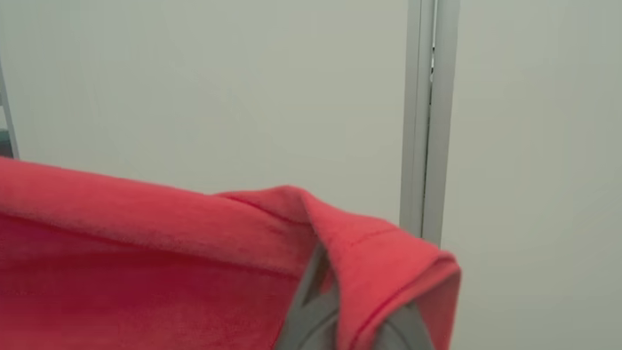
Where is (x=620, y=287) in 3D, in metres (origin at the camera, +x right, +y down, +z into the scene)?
(0.351, 0.128, 0.465)

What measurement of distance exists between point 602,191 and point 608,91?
0.348 feet

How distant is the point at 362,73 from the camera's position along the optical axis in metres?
0.535

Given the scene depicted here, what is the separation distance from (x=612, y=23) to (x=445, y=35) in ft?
0.524

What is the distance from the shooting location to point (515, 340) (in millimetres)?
539

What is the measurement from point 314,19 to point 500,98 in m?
0.241

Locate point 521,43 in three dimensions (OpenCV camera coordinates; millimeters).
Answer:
(215, -135, 440)

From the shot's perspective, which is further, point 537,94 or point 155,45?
point 155,45

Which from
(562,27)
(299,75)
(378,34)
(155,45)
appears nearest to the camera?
(562,27)

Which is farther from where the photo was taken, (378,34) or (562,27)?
(378,34)

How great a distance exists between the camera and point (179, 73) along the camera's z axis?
2.188 feet

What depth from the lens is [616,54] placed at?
0.405 meters

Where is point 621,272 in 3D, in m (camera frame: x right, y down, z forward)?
(0.348, 0.109, 0.460)

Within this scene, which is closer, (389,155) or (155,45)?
(389,155)

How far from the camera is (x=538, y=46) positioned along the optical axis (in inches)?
17.04

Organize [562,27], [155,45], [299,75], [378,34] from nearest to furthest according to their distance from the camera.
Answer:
[562,27]
[378,34]
[299,75]
[155,45]

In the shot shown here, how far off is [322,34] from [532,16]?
0.783 feet

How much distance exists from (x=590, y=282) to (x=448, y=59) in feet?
1.002

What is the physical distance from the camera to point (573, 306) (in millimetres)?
494

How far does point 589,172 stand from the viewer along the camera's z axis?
1.469 ft

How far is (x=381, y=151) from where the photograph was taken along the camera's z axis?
0.552 meters

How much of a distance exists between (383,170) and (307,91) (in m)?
0.143

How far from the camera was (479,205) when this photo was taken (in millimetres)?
510
